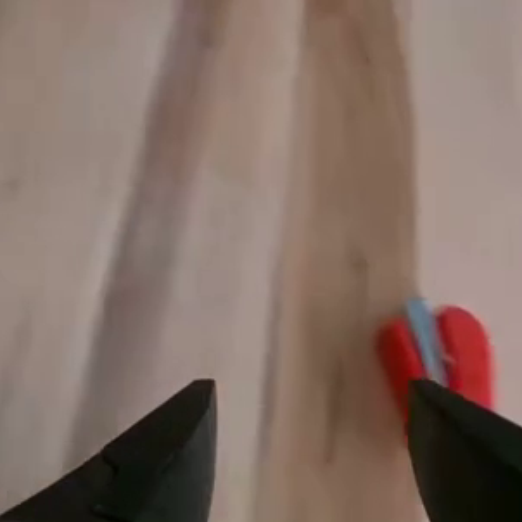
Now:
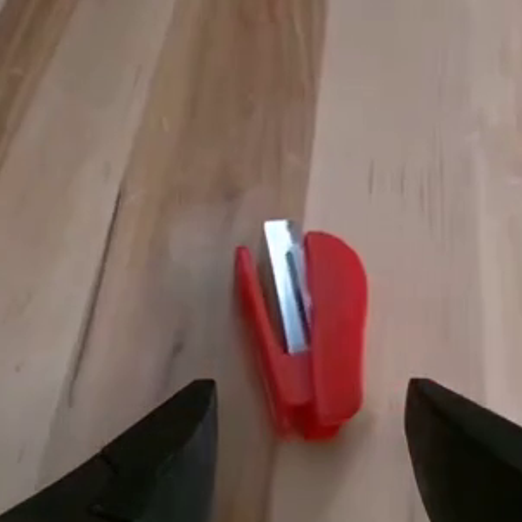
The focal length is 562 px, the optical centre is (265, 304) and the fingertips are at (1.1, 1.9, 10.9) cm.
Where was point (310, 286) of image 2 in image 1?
[450, 349]
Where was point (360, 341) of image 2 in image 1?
[489, 393]
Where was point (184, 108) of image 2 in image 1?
[313, 189]
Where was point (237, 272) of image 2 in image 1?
[379, 332]
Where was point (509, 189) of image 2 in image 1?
out of view
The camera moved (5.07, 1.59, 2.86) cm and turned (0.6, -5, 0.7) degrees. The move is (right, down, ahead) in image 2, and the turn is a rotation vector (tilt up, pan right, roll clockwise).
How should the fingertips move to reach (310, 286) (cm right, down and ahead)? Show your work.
In image 1: (450, 349)
Lens distortion: small
With the camera's turn undone = (450, 349) rotated by (-0.6, 5, -0.7) degrees = (507, 354)
Disparity in x = 507 − 310 = 197 px
Pixels from centre = 507 − 265 = 242 px
Depth = (focal length × move right − pixels from centre × move ahead) ÷ disparity = (562 × 5.07 − 242 × 2.86) ÷ 197 = (2849.34 − 692.12) ÷ 197 = 2157.22 ÷ 197 = 11.0 cm
Right of the camera = (x − centre x) × depth ÷ focal length = (310 − 265) × 11.0 ÷ 562 = 0.9 cm
Down from the camera = (y − centre y) × depth ÷ focal length = (286 − 304) × 11.0 ÷ 562 = -0.4 cm
Offset = (right, down, depth) − fingertips = (0.9, -0.4, 11.0) − (1.1, 1.9, 10.9) = (-0.2, -2.3, 0.1) cm
Would the fingertips close on that exact spot? no
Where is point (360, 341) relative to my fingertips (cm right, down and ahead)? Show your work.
In image 1: (489, 393)
Lens distortion: small
With the camera's turn undone = (489, 393) rotated by (-0.6, 5, -0.7) degrees = (550, 400)
Disparity in x = 550 − 360 = 190 px
Pixels from centre = 550 − 265 = 285 px
Depth = (focal length × move right − pixels from centre × move ahead) ÷ disparity = (562 × 5.07 − 285 × 2.86) ÷ 190 = (2849.34 − 815.1) ÷ 190 = 2034.24 ÷ 190 = 10.7 cm
Right of the camera = (x − centre x) × depth ÷ focal length = (360 − 265) × 10.7 ÷ 562 = 1.8 cm
Down from the camera = (y − centre y) × depth ÷ focal length = (341 − 304) × 10.7 ÷ 562 = 0.7 cm
Offset = (right, down, depth) − fingertips = (1.8, 0.7, 10.7) − (1.1, 1.9, 10.9) = (0.7, -1.2, -0.2) cm
Would the fingertips close on that exact spot? maybe
